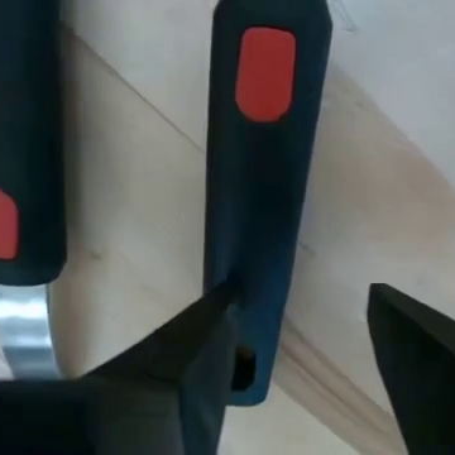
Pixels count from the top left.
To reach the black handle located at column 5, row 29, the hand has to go left.
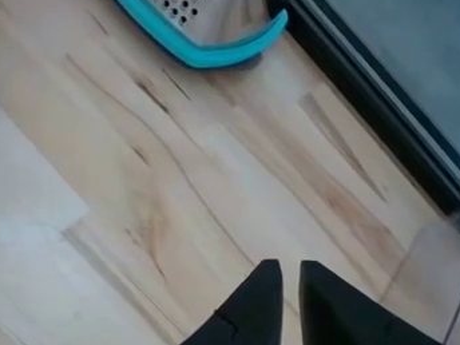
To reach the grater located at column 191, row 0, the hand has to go left.
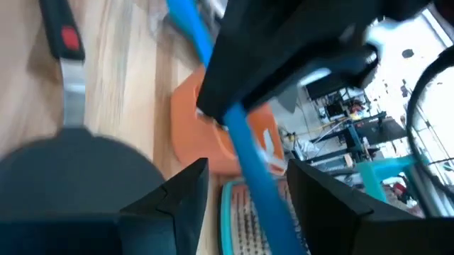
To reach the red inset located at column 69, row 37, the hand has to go left.
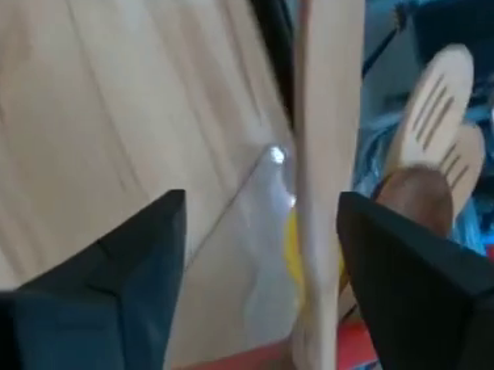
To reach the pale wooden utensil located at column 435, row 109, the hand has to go right.
